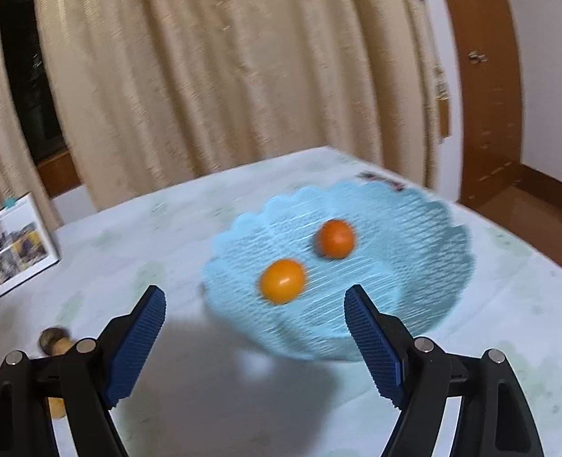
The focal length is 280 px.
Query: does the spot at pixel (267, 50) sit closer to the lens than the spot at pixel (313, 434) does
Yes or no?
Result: No.
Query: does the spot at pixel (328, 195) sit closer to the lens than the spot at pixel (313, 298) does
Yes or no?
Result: No.
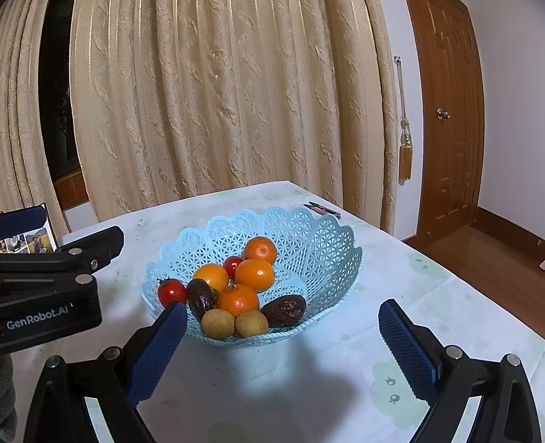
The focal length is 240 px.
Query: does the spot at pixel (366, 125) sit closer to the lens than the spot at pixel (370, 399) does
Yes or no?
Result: No.
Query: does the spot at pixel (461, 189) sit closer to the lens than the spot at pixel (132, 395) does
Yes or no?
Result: No.
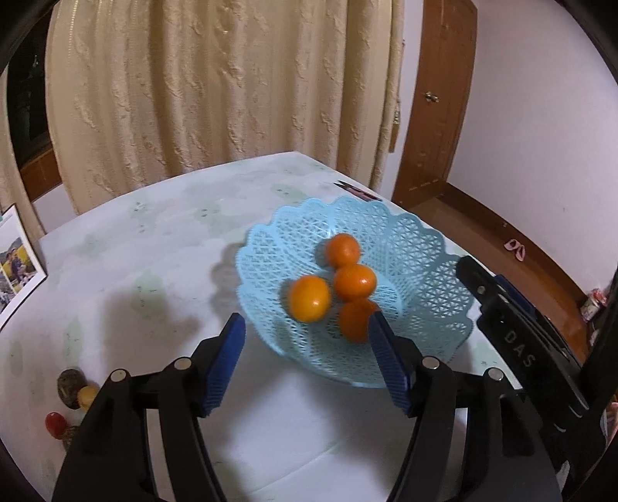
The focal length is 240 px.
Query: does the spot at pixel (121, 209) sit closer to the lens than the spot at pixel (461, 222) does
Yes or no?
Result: Yes.
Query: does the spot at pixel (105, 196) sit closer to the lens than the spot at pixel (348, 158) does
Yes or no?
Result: Yes.
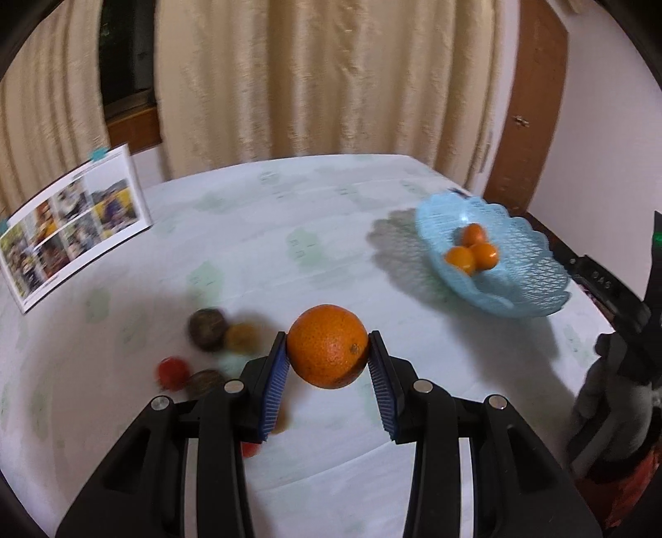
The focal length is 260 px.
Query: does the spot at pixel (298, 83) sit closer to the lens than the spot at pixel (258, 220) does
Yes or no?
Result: No.
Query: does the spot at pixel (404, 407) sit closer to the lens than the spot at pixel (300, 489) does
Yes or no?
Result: Yes.
